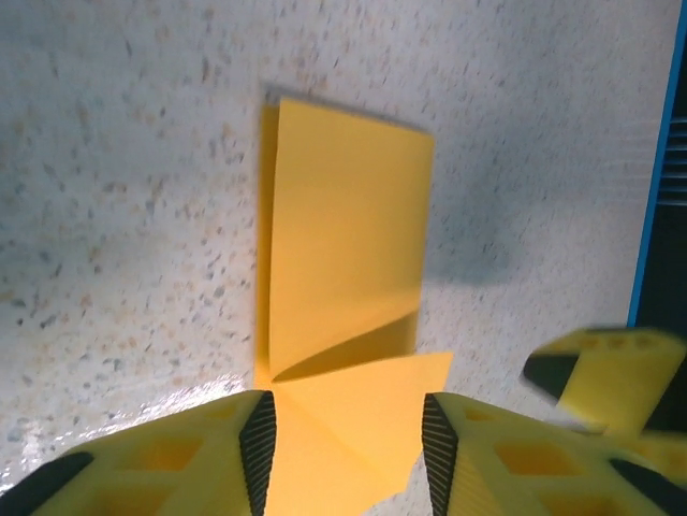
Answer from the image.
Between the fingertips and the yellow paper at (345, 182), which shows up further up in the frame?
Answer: The yellow paper at (345, 182)
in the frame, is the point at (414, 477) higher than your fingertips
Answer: No
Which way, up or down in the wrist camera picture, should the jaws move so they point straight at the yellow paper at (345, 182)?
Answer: Up
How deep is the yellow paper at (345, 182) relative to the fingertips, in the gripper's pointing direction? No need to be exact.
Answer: Approximately 10 centimeters
